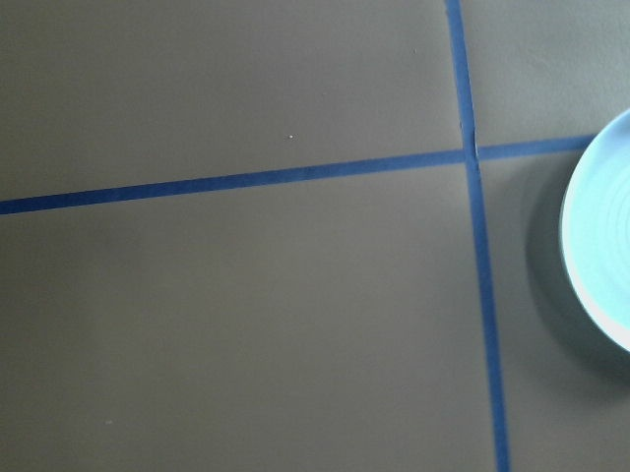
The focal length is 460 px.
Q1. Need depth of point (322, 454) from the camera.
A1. 333 millimeters.

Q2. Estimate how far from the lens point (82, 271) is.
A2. 339 millimeters.

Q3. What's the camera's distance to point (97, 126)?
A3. 341 millimeters.

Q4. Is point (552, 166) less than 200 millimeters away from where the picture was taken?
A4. No.

